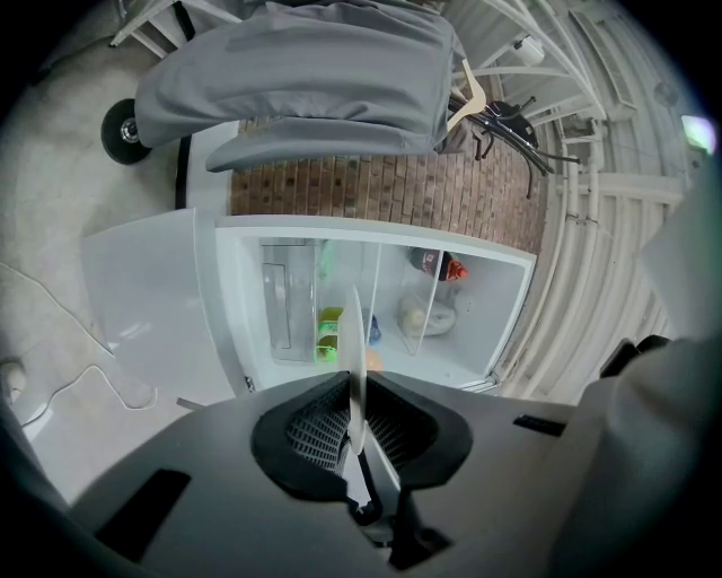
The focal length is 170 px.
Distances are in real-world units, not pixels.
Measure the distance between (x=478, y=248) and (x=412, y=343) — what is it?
1.558ft

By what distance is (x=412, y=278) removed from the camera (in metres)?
0.805

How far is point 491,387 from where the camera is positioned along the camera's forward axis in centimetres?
45.4

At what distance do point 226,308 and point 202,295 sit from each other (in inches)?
3.21

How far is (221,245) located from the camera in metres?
0.274

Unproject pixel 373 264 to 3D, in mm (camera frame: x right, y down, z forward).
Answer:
(71, -108, 760)

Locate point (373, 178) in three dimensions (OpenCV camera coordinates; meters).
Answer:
(0.079, -0.553, 0.768)

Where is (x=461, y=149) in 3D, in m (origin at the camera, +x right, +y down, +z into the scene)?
(0.321, -0.432, 0.391)

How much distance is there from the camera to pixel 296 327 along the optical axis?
1.563 feet

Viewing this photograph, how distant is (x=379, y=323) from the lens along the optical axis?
81.9cm

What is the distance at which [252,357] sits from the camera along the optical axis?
14.42 inches

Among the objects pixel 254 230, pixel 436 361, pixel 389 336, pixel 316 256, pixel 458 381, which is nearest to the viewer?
pixel 254 230

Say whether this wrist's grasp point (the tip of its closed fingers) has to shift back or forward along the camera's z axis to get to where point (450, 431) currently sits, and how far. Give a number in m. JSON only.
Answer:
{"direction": "back", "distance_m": 0.066}

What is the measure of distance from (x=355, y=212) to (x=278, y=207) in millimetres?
394

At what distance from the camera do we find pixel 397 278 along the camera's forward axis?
2.616 feet

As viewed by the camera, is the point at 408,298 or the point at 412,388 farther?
the point at 408,298

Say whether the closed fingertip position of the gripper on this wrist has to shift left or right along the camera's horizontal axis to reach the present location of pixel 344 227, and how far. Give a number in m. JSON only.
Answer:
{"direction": "left", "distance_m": 0.032}

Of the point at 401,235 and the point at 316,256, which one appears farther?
the point at 316,256

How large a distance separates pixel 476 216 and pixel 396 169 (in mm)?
565

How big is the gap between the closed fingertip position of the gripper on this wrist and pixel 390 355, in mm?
553

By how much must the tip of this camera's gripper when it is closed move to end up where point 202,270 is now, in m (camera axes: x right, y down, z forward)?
(-0.281, -0.086, 0.127)

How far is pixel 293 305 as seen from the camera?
1.486 ft

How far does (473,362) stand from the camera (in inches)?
21.60

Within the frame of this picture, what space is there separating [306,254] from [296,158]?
0.848 ft

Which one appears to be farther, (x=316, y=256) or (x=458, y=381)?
(x=458, y=381)

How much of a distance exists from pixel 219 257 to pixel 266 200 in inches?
24.68

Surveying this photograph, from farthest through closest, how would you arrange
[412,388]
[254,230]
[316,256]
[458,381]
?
[458,381] > [316,256] > [254,230] > [412,388]
